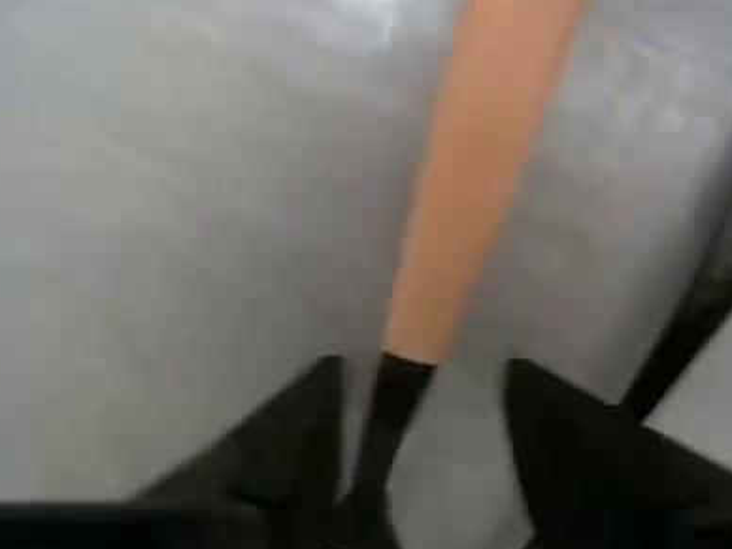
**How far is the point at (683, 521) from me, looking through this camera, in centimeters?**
6 centimeters

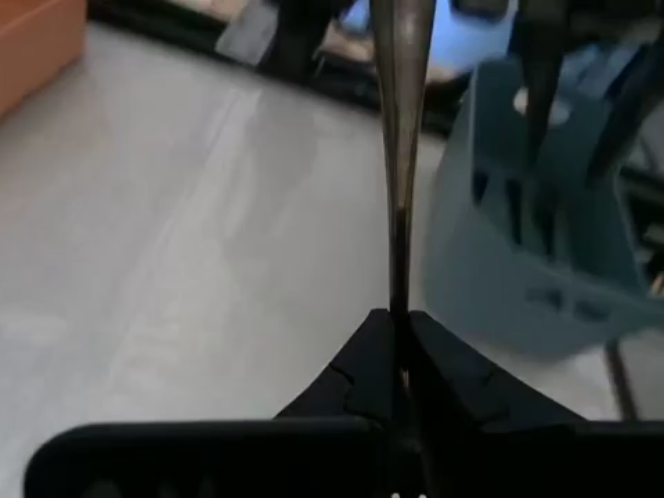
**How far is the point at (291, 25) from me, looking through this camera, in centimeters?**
48 centimeters

